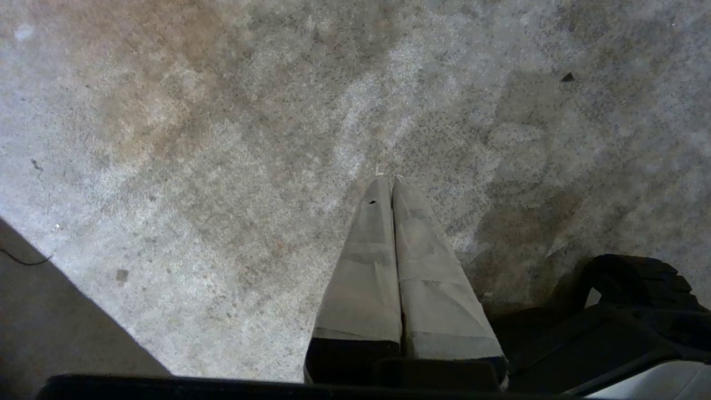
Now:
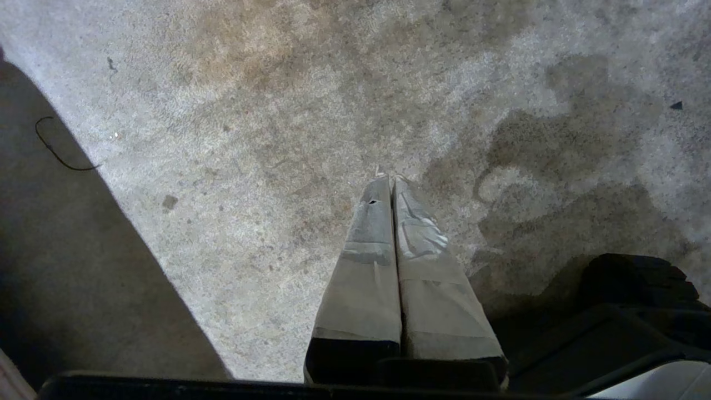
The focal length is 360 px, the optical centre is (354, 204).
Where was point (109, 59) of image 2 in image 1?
[32, 160]
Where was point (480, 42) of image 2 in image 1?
[359, 64]
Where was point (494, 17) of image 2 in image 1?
[366, 38]
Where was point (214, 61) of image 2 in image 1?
[124, 140]
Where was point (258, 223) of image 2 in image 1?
[205, 277]
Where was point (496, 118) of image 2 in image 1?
[396, 130]
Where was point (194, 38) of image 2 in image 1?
[101, 124]
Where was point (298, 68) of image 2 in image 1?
[200, 129]
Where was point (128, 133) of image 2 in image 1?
[67, 221]
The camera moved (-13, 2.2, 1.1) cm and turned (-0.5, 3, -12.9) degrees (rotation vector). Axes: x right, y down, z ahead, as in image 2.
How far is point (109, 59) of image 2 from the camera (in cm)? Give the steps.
Match in image 1: (32, 160)
Lens distortion: small
With the camera's turn undone = (32, 160) rotated by (0.5, -3, 12.9) degrees = (15, 78)
Disparity in x = 15 − 109 = -94 px
Pixels from centre = 15 − 354 = -339 px
Depth = (focal length × move right − pixels from centre × move ahead) / disparity = (360 × (-13) − (-339) × 1.1) / (-94) = (-4680 − (-372.9)) / (-94) = -4307.1 / (-94) = 45.8 cm
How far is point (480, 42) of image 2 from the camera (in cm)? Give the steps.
Match in image 1: (359, 64)
Lens distortion: small
With the camera's turn undone = (359, 64) rotated by (0.5, -3, 12.9) degrees = (372, 63)
Disparity in x = 372 − 480 = -108 px
Pixels from centre = 372 − 354 = 18 px
Depth = (focal length × move right − pixels from centre × move ahead) / disparity = (360 × (-13) − 18 × 1.1) / (-108) = (-4680 − 19.8) / (-108) = -4699.8 / (-108) = 43.5 cm
